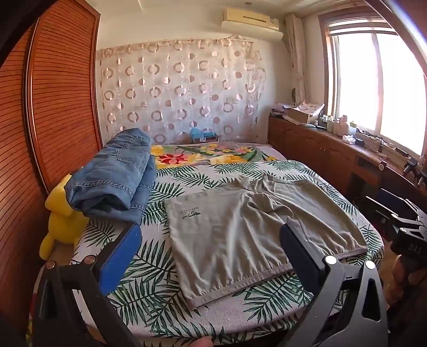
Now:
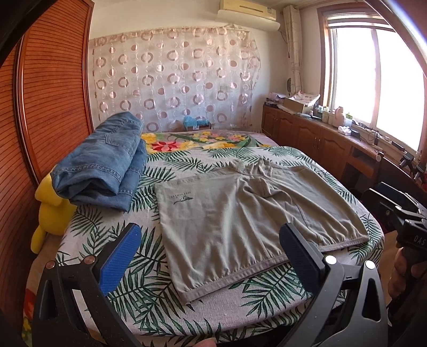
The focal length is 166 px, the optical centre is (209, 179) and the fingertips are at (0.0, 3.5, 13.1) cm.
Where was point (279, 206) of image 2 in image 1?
[281, 221]
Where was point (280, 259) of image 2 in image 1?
[280, 269]
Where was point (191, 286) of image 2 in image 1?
[198, 293]
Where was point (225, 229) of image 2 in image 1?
[230, 242]
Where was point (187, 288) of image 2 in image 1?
[194, 295]
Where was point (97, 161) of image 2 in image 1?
[110, 178]
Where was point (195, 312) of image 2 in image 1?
[201, 316]
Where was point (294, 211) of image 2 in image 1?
[295, 225]
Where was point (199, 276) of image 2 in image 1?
[206, 284]
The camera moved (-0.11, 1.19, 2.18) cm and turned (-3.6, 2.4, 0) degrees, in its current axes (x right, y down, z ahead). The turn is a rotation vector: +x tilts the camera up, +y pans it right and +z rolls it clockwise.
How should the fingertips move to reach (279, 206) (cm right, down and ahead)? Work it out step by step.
In image 1: (281, 221)
Lens distortion: small
Corrected for the turn = (281, 221) rotated by (3.6, -2.4, 0) degrees = (272, 209)
Disparity in x = 272 - 279 = -7 px, too small to triangulate
Estimated depth: about 26.5 cm
Right of the camera: about 12.2 cm
Down from the camera: about 4.8 cm
Offset = (right, down, depth) - fingertips = (12.2, 4.8, 26.5) - (0.0, 3.5, 13.1) = (12.2, 1.3, 13.4) cm
If I closed now, would that point be between the fingertips? no
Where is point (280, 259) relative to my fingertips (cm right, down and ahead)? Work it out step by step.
In image 1: (280, 269)
Lens distortion: too large to triangulate
Estimated depth: about 18.9 cm
Right of the camera: about 9.6 cm
Down from the camera: about 10.8 cm
Offset = (right, down, depth) - fingertips = (9.6, 10.8, 18.9) - (0.0, 3.5, 13.1) = (9.6, 7.3, 5.8) cm
If I closed now, would that point be between the fingertips? no
